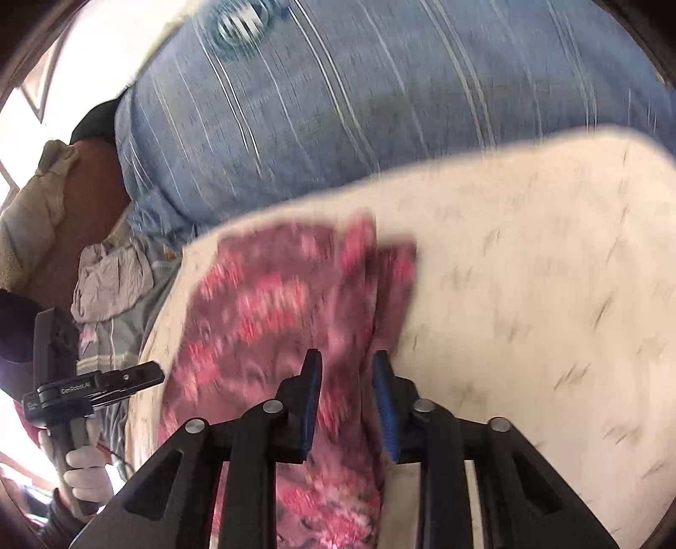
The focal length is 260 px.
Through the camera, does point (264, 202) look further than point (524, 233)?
Yes

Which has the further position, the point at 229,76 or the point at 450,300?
the point at 229,76

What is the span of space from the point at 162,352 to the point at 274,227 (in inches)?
10.41

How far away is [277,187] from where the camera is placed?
1.198ft

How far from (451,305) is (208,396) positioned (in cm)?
17.8

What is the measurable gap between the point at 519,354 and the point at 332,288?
122mm

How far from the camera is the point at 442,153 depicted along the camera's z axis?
0.881 feet

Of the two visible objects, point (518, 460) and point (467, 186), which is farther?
point (467, 186)

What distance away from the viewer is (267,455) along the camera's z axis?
0.181ft

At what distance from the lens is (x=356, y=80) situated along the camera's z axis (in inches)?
9.38

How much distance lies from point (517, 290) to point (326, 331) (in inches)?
4.98

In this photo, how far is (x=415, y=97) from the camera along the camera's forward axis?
0.23 meters

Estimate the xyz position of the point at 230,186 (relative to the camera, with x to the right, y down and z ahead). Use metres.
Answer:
(-0.183, -0.169, 0.383)

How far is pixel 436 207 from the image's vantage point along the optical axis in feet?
0.74

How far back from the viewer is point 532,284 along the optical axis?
13.9 cm

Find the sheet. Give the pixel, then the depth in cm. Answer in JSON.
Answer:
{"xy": [528, 296], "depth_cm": 13.6}

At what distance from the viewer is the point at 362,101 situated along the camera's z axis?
25.6cm

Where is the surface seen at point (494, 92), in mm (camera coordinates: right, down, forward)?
(175, -220, 190)
